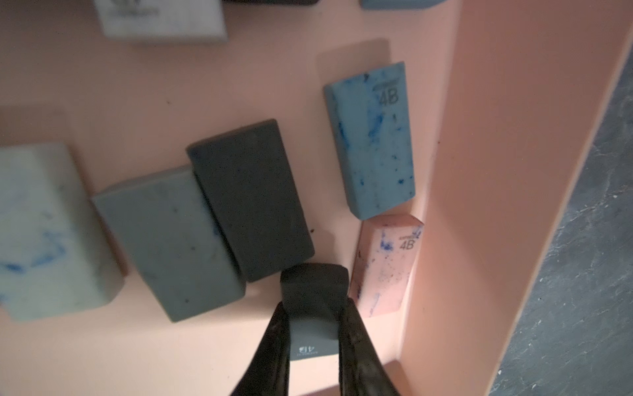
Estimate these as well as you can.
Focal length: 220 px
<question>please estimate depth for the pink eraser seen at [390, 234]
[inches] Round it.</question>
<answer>Looking through the camera, the pink eraser seen at [390, 234] is about 3 in away.</answer>
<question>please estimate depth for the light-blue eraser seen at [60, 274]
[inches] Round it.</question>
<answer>Looking through the camera, the light-blue eraser seen at [60, 274] is about 2 in away.</answer>
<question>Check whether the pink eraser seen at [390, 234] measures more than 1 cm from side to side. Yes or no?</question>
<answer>Yes.</answer>
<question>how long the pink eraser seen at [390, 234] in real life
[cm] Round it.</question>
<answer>A ruler laid along the pink eraser seen at [390, 234] would read about 4 cm.</answer>
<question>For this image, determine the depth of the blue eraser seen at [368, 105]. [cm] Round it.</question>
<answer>The camera sees the blue eraser seen at [368, 105] at a depth of 6 cm.</answer>
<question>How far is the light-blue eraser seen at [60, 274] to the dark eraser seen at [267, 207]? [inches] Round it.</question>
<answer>Measured point to point, the light-blue eraser seen at [60, 274] and the dark eraser seen at [267, 207] are 2 in apart.</answer>
